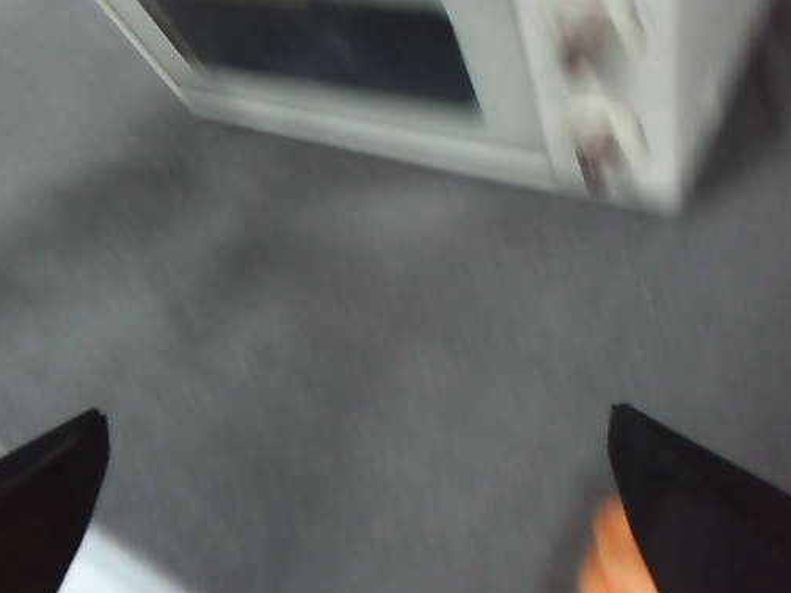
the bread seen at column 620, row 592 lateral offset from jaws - right 10.8 cm
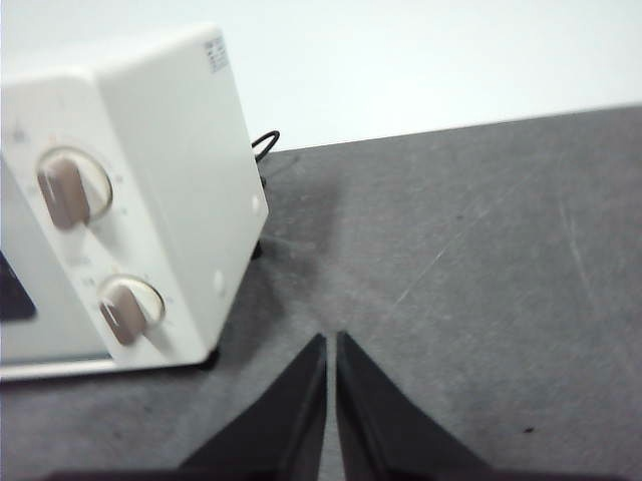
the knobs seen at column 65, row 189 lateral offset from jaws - left 12.5 cm
